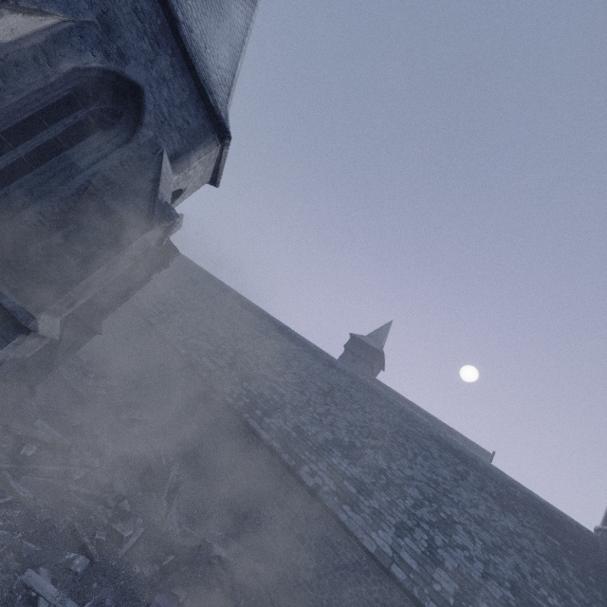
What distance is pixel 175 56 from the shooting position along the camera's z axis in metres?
5.62

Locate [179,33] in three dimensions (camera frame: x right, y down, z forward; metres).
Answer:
(-2.21, -4.82, 5.42)

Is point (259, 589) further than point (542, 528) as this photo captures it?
No

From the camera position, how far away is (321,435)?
1334cm

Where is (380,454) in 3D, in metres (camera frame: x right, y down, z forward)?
(3.41, 6.67, 13.38)

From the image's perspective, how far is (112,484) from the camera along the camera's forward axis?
6.77 metres

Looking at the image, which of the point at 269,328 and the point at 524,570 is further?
the point at 269,328

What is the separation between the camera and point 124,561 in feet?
18.4

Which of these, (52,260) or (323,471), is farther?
(323,471)

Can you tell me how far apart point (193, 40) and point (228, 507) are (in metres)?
13.7

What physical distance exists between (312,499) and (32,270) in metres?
10.5

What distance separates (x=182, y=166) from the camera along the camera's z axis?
6.75m

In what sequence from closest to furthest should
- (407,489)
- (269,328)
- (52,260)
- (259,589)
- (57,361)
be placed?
1. (52,260)
2. (259,589)
3. (57,361)
4. (407,489)
5. (269,328)

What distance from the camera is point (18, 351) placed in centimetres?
504

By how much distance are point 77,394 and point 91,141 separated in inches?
323

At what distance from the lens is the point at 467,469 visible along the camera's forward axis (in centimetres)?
1438

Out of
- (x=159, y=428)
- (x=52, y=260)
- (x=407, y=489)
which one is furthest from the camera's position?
(x=159, y=428)

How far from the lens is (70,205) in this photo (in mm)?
5578

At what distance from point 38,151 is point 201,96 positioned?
3.14 meters

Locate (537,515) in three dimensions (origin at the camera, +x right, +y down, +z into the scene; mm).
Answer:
(9972, 9041, 12945)

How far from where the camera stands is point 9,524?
445cm

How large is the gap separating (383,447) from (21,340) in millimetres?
13563

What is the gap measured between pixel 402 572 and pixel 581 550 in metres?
8.61
